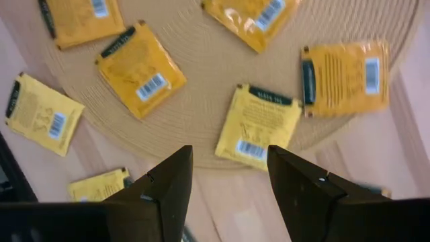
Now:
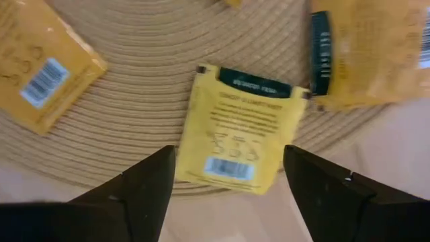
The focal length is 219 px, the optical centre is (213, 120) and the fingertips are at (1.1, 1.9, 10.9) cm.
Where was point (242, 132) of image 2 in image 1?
[262, 125]
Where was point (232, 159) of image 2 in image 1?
[254, 143]
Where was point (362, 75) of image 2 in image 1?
[333, 96]
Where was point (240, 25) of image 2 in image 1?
[262, 63]
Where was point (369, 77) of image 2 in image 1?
[337, 97]
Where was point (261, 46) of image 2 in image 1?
[273, 75]
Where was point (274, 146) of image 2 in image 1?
[281, 136]
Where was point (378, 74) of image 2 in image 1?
[342, 96]
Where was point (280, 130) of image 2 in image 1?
[285, 125]
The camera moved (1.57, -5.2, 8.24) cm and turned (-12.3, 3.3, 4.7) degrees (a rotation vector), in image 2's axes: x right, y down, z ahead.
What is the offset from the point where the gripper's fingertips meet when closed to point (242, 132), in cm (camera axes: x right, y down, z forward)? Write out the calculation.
Match in image 1: (262, 125)
Lens distortion: small
With the camera's turn undone = (262, 125) rotated by (12.3, -3.3, -4.7) degrees = (248, 74)
Parallax in y = 74 - 132 = -58 px
Pixels from centre = 74 - 120 = -46 px
Depth = (focal length · move down - pixels from centre · move ahead) / parallax = (219 · (-5.2) - (-46) · 8.24) / (-58) = (-1138.8 - (-379.04)) / (-58) = -759.76 / (-58) = 13.1 cm
Right of the camera = (x - centre x) · depth / focal length = (242 - 213) · 13.1 / 219 = 1.7 cm
Down from the camera = (y - centre y) · depth / focal length = (132 - 120) · 13.1 / 219 = 0.7 cm
From the fingertips = (right, down, depth) - fingertips = (1.7, 0.7, 13.1) - (1.1, 1.9, 10.9) = (0.6, -1.2, 2.2) cm
Between the fingers? no
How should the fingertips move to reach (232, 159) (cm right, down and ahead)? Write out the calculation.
Match in image 1: (254, 143)
Lens distortion: small
With the camera's turn undone = (254, 143) rotated by (12.3, -3.3, -4.7) degrees = (241, 93)
Parallax in y = 93 - 159 = -66 px
Pixels from centre = 93 - 120 = -27 px
Depth = (focal length · move down - pixels from centre · move ahead) / parallax = (219 · (-5.2) - (-27) · 8.24) / (-66) = (-1138.8 - (-222.48)) / (-66) = -916.32 / (-66) = 13.9 cm
Right of the camera = (x - centre x) · depth / focal length = (232 - 213) · 13.9 / 219 = 1.2 cm
Down from the camera = (y - centre y) · depth / focal length = (159 - 120) · 13.9 / 219 = 2.5 cm
From the fingertips = (right, down, depth) - fingertips = (1.2, 2.5, 13.9) - (1.1, 1.9, 10.9) = (0.1, 0.6, 3.0) cm
Between the fingers? no
